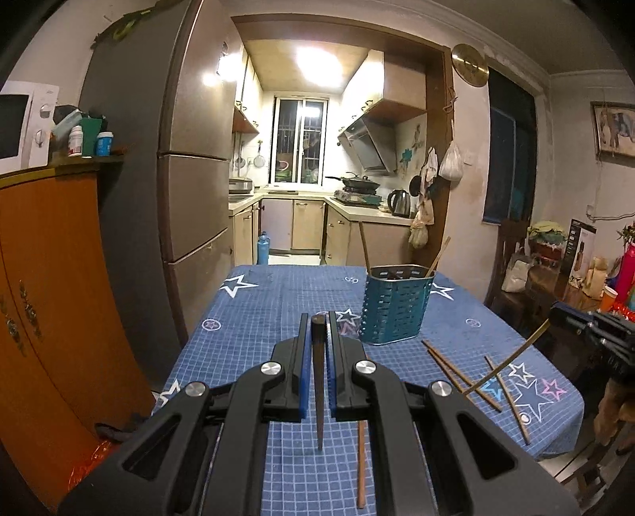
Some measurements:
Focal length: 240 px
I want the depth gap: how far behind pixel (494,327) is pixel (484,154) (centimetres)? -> 80.0
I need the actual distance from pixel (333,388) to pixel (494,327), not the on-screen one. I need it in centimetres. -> 63.2
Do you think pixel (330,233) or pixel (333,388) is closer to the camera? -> pixel (333,388)
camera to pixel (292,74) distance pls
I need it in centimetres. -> 227.5
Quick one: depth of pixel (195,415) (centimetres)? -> 5.3
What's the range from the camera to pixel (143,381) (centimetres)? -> 74.8
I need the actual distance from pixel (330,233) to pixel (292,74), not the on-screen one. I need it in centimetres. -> 201.9
